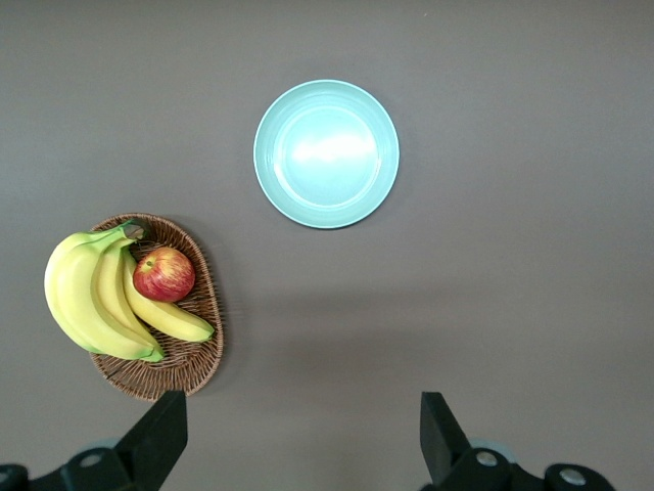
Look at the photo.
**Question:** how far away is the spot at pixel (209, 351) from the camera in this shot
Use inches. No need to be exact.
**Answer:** Approximately 23 inches.

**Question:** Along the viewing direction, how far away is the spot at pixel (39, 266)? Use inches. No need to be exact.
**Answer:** Roughly 23 inches.

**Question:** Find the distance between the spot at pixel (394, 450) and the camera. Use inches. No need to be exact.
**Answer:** Somewhere near 24 inches.

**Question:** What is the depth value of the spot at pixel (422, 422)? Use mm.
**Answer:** Somewhere near 144 millimetres.

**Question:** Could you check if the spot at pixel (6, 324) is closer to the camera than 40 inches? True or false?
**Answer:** true

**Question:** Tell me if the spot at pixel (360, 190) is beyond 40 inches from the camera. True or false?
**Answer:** false

